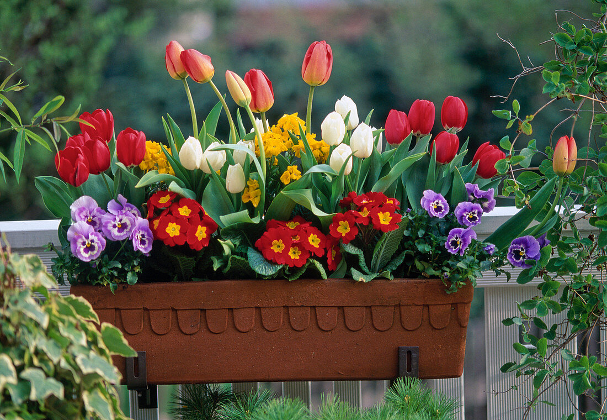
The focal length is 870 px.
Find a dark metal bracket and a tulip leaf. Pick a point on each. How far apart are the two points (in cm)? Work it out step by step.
Dark metal bracket: pixel (140, 382), depth ≈ 123.7 cm
Tulip leaf: pixel (522, 218), depth ≈ 126.7 cm
Difference in the image plane ≈ 59.8 cm
Depth difference = 126.7 - 123.7 = 3.0 cm
Total distance = sqrt(difference in the image plane^2 + depth difference^2) = sqrt(59.8^2 + 3.0^2) = 59.9 cm
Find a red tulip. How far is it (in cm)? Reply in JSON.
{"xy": [317, 64], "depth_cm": 124.3}
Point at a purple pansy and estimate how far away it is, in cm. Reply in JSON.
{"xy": [142, 236], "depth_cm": 120.6}
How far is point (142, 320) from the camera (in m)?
1.234
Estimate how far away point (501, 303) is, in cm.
148.2
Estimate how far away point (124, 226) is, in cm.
119.9
